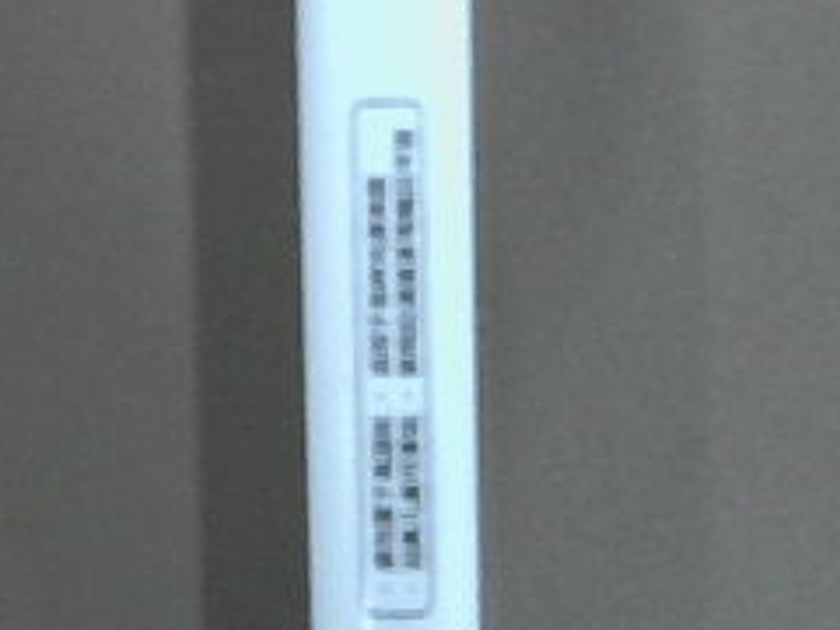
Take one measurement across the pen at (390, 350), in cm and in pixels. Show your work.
Real size ≈ 1.5 cm
Opposite edges: (307, 351), (475, 349)
Size in pixels = sqrt((475 - 307)^2 + (351 - 349)^2) = 168 px
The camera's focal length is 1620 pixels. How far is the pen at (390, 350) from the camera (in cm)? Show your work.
Depth = focal length * real size / size in pixels = 1620 * 1.5 / 168 = 14.5 cm
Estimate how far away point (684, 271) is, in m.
0.187
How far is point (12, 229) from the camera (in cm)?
18.5
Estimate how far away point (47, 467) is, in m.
0.185
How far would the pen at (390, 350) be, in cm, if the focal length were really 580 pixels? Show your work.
Depth = focal length * real size / size in pixels = 580 * 1.5 / 168 = 5.2 cm
